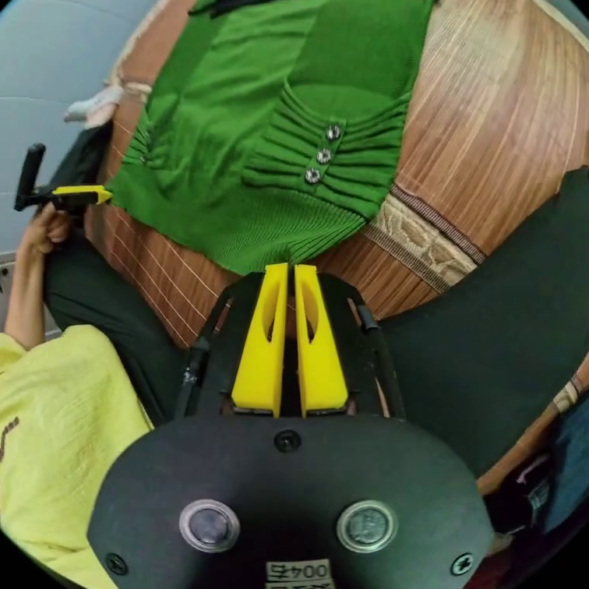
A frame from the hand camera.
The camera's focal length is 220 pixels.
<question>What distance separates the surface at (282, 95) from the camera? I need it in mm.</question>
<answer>Estimated at 198 millimeters.</answer>
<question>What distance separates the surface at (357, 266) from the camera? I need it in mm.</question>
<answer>Estimated at 235 millimeters.</answer>
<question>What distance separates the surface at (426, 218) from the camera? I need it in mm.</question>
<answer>Estimated at 193 millimeters.</answer>
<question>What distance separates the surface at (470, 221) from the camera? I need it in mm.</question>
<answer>Estimated at 178 millimeters.</answer>
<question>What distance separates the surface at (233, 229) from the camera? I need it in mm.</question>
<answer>Estimated at 269 millimeters.</answer>
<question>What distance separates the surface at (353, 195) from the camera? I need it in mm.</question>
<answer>Estimated at 199 millimeters.</answer>
